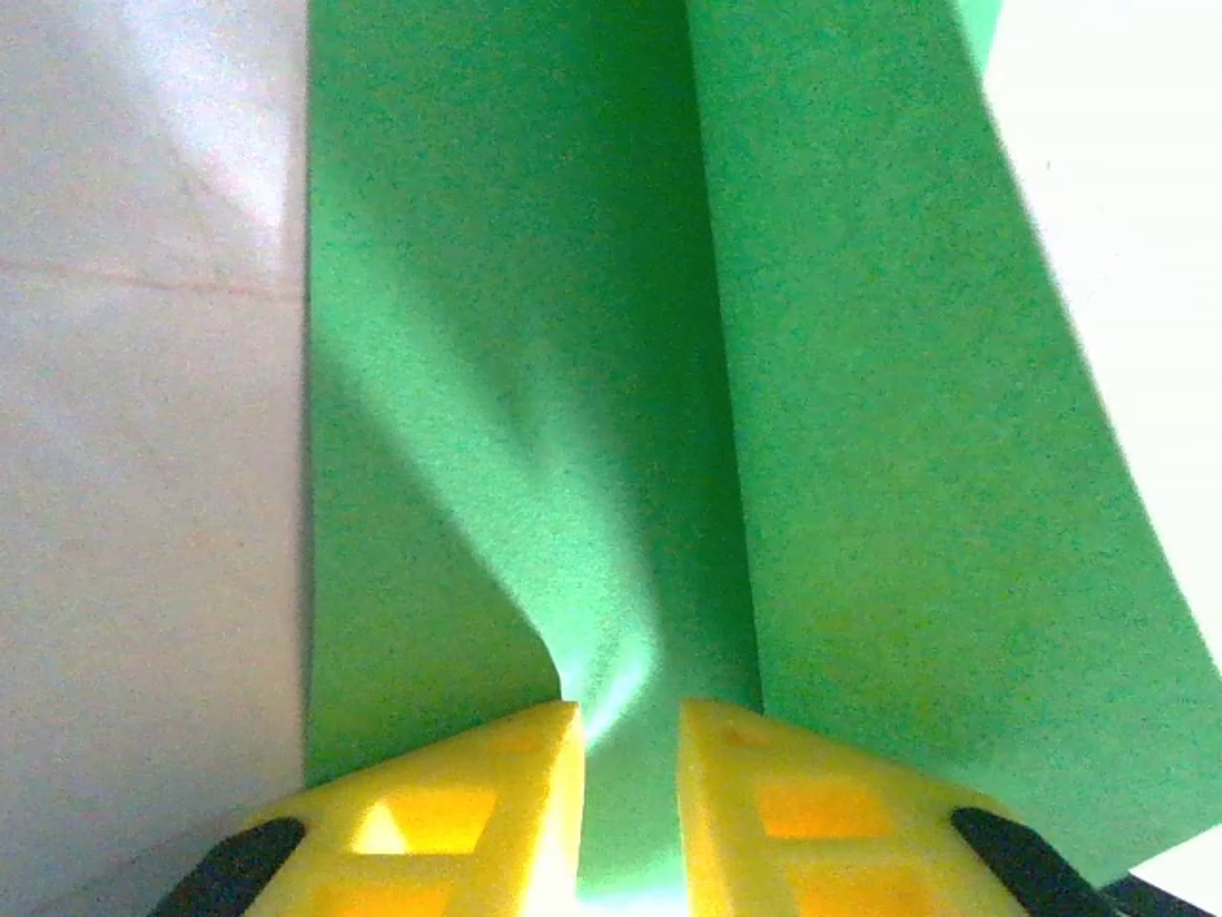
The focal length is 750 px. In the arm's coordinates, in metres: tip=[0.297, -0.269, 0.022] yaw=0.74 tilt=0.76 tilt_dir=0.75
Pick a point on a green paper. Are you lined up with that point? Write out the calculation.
Green paper: at (518, 383)
Spot straight below the gripper: (603, 720)
Offset right in the image ~ -0.007 m
Offset up in the image ~ 0.047 m
Image right, in the arm's axes = (cos(yaw), sin(yaw)) = (cos(0.74), sin(0.74)) = (0.738, 0.674)
Image up, in the arm's axes = (-sin(yaw), cos(yaw)) = (-0.674, 0.738)
Move = offset right * image right + offset up * image up = -0.007 * (0.738, 0.674) + 0.047 * (-0.674, 0.738) = (-0.037, 0.030) m
Goal = tip + move = (0.297, -0.269) + (-0.037, 0.030) = (0.260, -0.239) m
Distance to move = sqrt((-0.037)**2 + 0.030**2) = 0.048 m
Lined up (within 0.02 m)? 0.048 >= 0.02, so no
